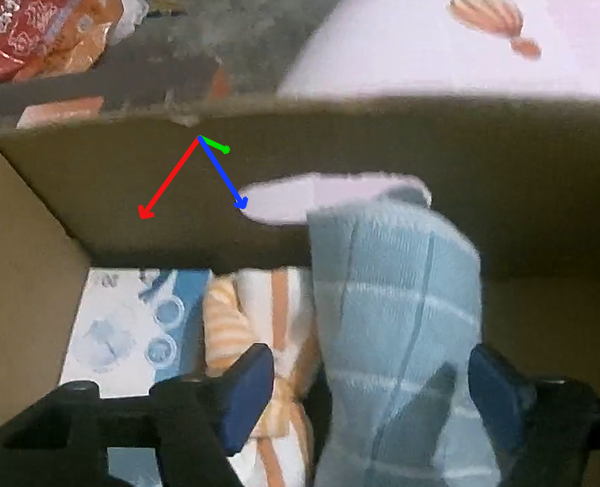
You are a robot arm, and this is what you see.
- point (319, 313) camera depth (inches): 8.0
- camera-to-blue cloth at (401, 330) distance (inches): 7.1
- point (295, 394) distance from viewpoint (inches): 8.0
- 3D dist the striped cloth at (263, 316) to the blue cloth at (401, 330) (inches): 2.3
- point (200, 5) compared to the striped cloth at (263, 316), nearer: striped cloth at (263, 316)
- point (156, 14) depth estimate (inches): 50.8
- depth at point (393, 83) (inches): 12.9
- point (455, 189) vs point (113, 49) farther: point (113, 49)
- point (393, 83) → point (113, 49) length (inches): 44.1
